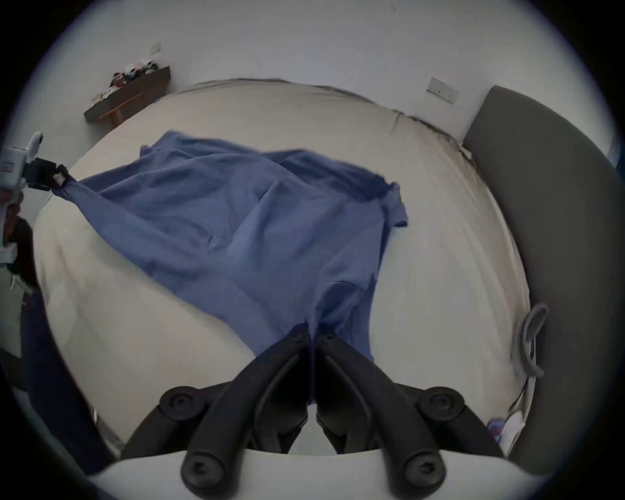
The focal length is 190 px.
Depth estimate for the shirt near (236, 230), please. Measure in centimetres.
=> 22.8 centimetres
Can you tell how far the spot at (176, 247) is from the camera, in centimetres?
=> 19.9 centimetres
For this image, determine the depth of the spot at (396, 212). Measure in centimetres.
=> 25.8 centimetres
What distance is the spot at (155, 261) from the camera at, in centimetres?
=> 18.2 centimetres
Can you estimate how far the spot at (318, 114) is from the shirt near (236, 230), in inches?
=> 21.9 inches
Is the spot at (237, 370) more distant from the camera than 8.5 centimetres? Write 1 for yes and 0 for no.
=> 1
